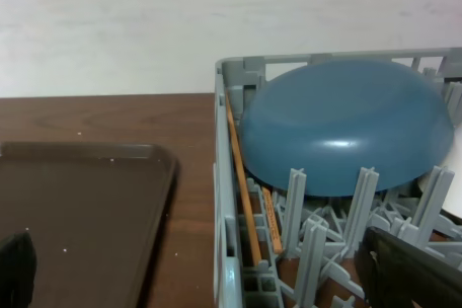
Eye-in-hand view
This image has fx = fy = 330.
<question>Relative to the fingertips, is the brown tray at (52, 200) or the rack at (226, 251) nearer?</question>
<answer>The rack.</answer>
